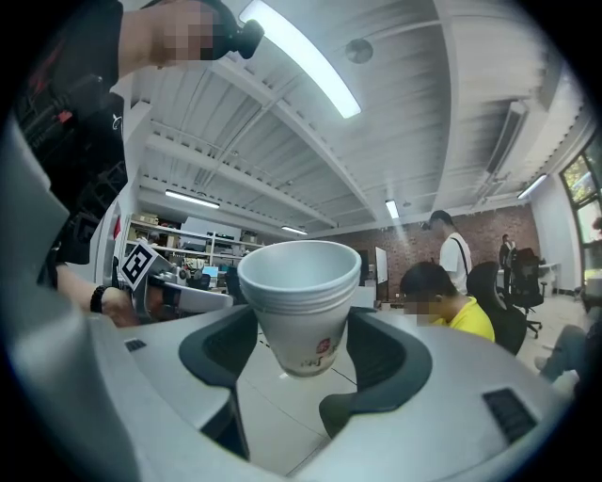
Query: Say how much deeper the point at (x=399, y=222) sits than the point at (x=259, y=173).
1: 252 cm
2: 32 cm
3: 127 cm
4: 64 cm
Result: 3: 127 cm
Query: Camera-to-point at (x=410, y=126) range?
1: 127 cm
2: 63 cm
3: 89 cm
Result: 1: 127 cm
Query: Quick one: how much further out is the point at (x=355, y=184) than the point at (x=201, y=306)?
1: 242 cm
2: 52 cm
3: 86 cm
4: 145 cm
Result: 1: 242 cm
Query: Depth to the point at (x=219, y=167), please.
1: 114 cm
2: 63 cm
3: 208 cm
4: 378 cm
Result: 3: 208 cm
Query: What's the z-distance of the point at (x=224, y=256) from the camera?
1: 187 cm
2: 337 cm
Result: 2: 337 cm
